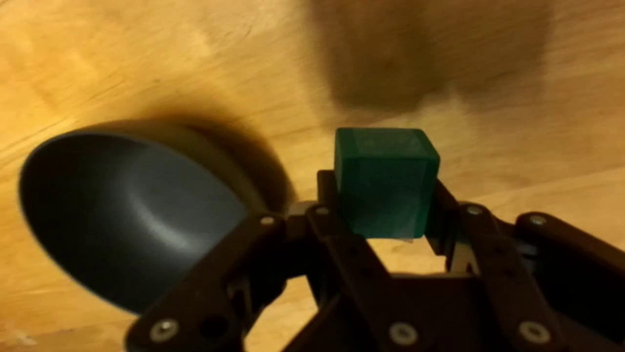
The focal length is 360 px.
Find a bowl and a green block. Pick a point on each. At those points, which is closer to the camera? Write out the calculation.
Bowl: at (117, 206), depth ≈ 29.5 cm
Green block: at (383, 196), depth ≈ 14.1 cm
Comparison: 14.1 < 29.5
Answer: green block
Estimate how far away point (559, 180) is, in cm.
23.7
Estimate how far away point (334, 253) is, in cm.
9.5
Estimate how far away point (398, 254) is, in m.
0.291
